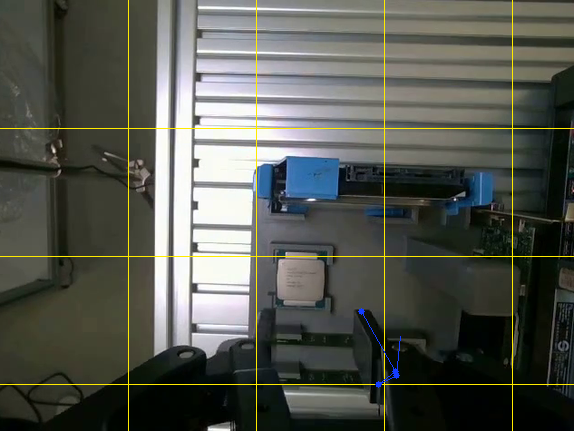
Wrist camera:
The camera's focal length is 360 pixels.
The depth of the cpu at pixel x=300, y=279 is 318 mm.
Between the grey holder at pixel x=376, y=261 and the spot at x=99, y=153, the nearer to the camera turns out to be the grey holder at pixel x=376, y=261.
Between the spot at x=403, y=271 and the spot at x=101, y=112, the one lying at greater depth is the spot at x=101, y=112.
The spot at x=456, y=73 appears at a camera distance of 329 mm.
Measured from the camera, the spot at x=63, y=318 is 1188 mm away.
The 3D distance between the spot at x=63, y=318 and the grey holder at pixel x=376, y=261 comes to 1237 mm.
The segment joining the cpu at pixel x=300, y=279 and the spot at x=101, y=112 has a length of 1091 mm.
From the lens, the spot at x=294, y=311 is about 333 mm away.
